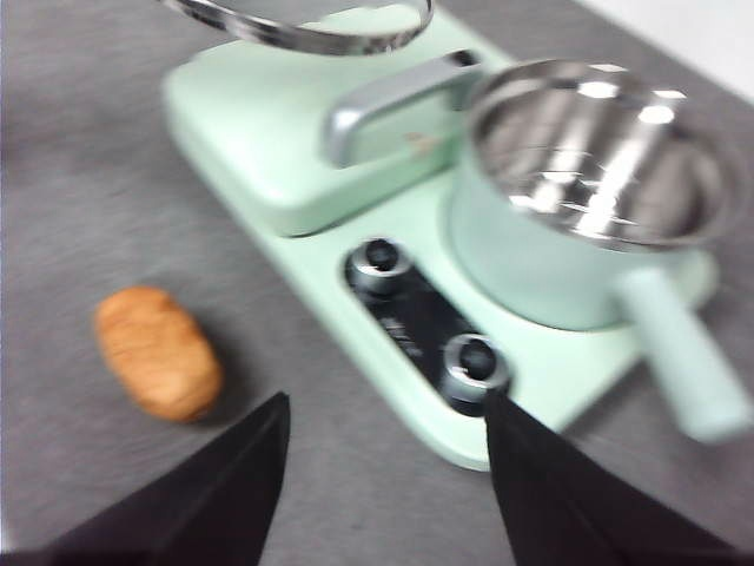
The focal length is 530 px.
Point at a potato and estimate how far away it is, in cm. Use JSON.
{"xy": [157, 353], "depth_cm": 30.7}
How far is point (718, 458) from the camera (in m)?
0.356
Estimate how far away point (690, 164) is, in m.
0.322
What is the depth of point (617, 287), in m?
0.290
